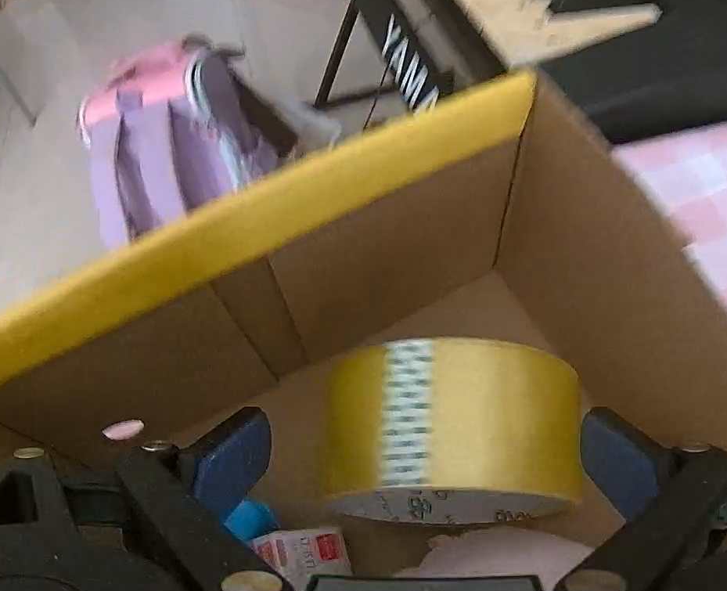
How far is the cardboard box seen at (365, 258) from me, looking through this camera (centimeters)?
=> It's roughly 20.5 centimeters from the lens.
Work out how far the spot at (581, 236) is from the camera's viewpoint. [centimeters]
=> Looks like 18.2 centimeters.
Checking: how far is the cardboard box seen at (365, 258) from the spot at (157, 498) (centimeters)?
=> ~14.0 centimeters
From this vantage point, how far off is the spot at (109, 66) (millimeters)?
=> About 1600 millimeters.
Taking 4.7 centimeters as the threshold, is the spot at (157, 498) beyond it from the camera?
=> yes
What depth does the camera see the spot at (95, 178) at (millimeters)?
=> The depth is 899 millimeters.
